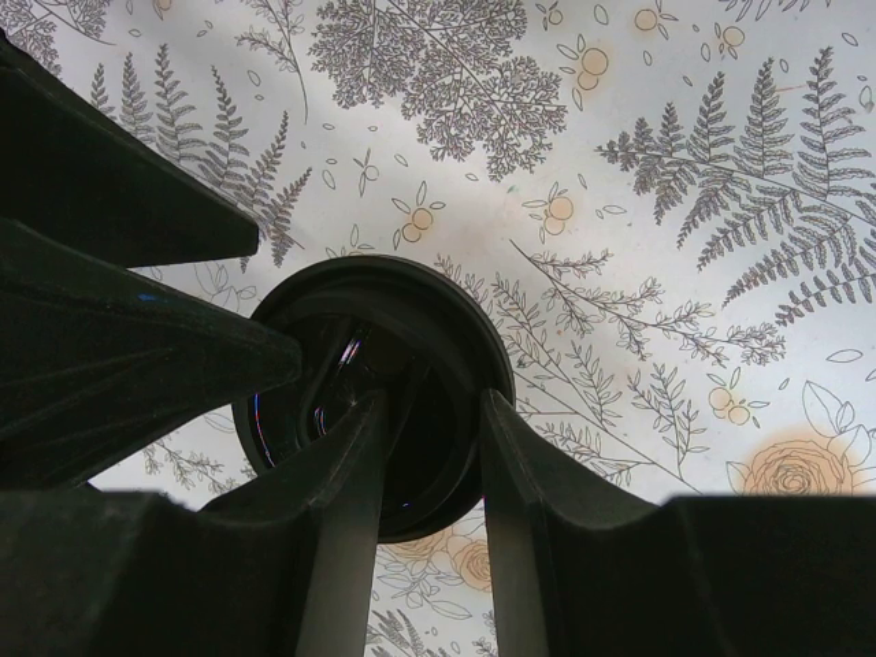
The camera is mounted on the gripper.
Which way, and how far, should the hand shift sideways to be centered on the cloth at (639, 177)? 8.4 cm to the right
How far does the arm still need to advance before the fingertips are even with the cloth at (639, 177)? around 11.1 cm
